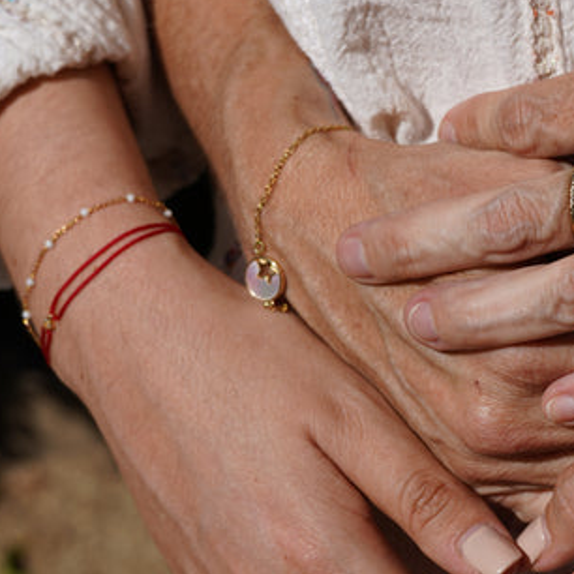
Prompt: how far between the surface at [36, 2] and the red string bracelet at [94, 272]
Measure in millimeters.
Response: 75

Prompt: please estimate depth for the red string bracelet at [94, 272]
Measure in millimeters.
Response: 469

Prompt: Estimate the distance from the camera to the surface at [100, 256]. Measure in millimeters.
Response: 470

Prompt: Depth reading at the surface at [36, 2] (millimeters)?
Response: 479

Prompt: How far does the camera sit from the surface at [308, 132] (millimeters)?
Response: 460

